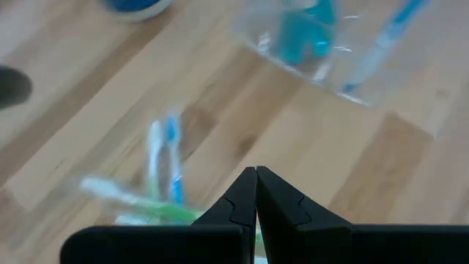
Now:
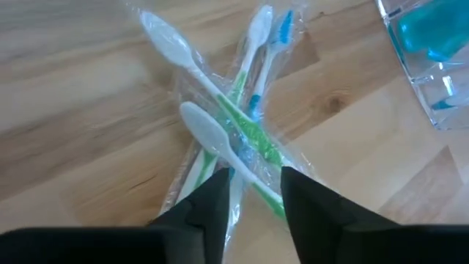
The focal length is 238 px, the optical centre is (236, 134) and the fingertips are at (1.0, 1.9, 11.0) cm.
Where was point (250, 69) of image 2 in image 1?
[159, 168]
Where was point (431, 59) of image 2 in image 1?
[320, 53]
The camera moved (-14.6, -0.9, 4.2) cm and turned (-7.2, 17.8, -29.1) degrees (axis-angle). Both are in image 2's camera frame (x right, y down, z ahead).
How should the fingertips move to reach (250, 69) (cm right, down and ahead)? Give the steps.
In image 1: (159, 168)
Lens distortion: small
Corrected for the turn = (159, 168) rotated by (7.2, -17.8, 29.1) degrees = (67, 73)
Parallax in x = 67 - 250 = -183 px
Pixels from centre = 67 - 236 = -169 px
Depth = (focal length * move right - pixels from centre * move ahead) / parallax = (238 * (-14.6) - (-169) * 4.2) / (-183) = (-3474.8 - (-709.8)) / (-183) = -2765 / (-183) = 15.1 cm
Right of the camera = (x - centre x) * depth / focal length = (250 - 236) * 15.1 / 238 = 0.9 cm
Down from the camera = (y - centre y) * depth / focal length = (69 - 134) * 15.1 / 238 = -4.1 cm
Offset = (right, down, depth) - fingertips = (0.9, -4.1, 15.1) - (1.0, 1.9, 11.0) = (-0.1, -6.0, 4.1) cm
Between the fingers? no
